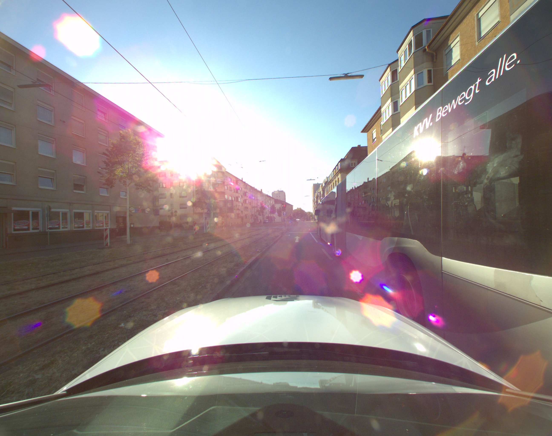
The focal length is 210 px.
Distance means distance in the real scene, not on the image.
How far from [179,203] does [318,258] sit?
52369mm

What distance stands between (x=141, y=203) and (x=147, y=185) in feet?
57.4

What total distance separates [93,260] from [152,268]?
4.07 meters

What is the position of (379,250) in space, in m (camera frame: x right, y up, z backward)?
(1.65, -0.55, -3.43)

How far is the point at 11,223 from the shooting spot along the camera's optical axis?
49.0 feet

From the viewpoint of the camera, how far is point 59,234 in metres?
17.9

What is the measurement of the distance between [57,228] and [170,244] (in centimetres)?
1769

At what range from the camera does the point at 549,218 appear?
1103 millimetres

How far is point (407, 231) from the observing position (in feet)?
8.78

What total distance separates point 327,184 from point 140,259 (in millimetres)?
61695

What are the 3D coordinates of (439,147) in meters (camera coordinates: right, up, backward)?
(1.57, 0.67, -2.02)

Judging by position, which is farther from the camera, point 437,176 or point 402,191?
point 402,191

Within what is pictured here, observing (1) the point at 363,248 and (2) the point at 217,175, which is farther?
(2) the point at 217,175

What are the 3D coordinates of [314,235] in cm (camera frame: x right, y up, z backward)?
(323, -173, -1924)

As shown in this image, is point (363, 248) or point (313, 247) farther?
point (313, 247)

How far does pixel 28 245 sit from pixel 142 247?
1169 cm

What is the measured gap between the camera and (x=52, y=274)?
628 centimetres

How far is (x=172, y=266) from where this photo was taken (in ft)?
22.5

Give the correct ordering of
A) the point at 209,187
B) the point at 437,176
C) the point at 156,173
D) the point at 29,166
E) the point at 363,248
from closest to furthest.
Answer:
the point at 437,176 → the point at 363,248 → the point at 156,173 → the point at 29,166 → the point at 209,187

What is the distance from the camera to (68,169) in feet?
61.8

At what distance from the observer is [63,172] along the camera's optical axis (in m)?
18.3

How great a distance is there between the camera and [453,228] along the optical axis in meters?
1.86

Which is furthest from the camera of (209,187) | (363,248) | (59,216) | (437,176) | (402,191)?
(209,187)
